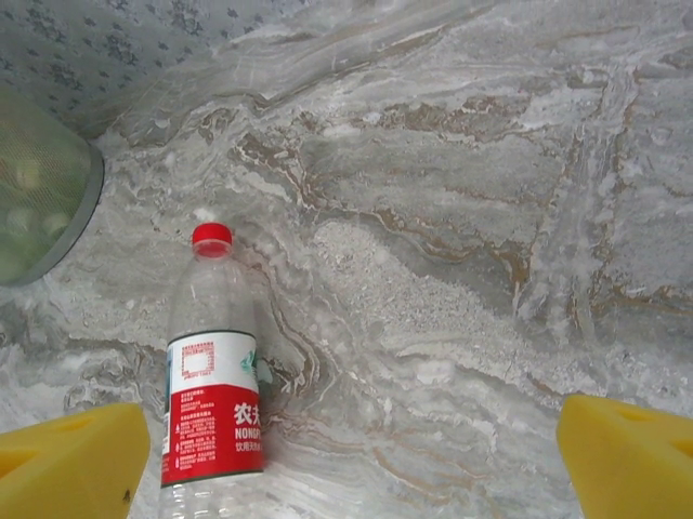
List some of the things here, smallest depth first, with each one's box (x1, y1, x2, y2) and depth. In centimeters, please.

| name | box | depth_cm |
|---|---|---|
| clear plastic water bottle | [159, 223, 263, 519] | 25.2 |
| green mesh trash bin | [0, 85, 104, 285] | 46.2 |

